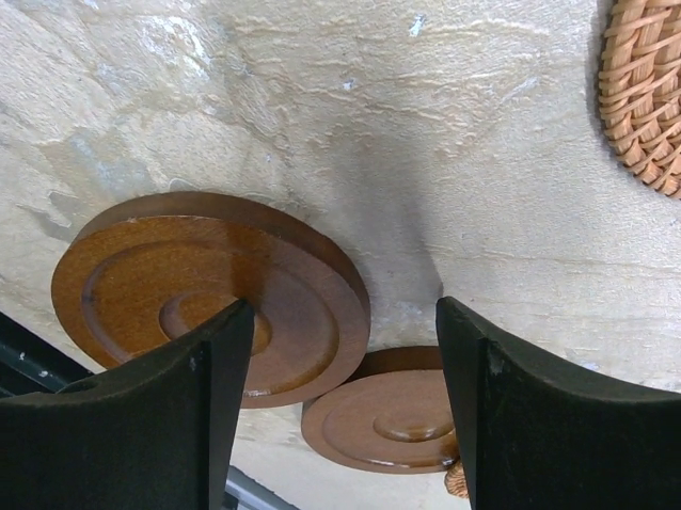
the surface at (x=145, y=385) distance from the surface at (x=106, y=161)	2.8 inches
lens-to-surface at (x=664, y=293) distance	5.8 inches
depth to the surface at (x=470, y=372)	4.2 inches
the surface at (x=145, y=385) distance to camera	2.9 inches
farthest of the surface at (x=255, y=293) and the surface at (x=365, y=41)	the surface at (x=255, y=293)
